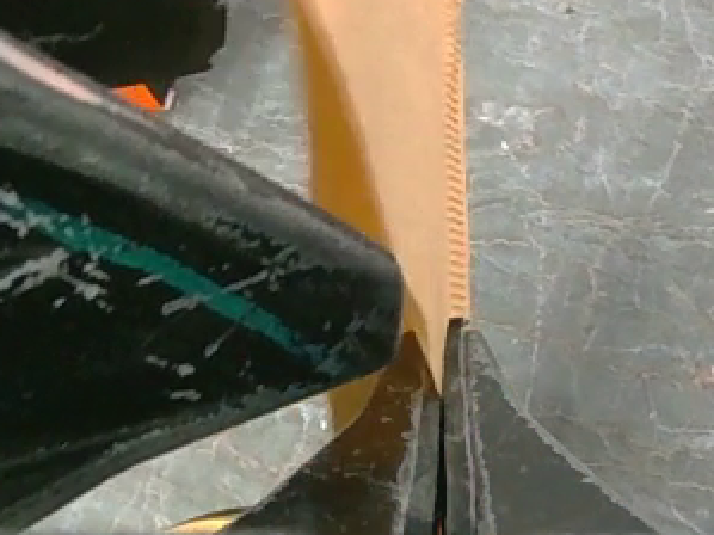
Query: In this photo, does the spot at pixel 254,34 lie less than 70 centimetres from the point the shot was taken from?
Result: yes
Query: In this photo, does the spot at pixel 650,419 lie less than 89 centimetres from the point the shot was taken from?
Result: yes
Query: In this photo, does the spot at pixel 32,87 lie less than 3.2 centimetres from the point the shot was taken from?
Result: no
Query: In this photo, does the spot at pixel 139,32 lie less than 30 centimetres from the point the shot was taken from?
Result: yes
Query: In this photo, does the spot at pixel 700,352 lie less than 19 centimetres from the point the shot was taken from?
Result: no
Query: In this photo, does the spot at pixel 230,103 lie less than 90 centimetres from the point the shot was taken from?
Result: yes
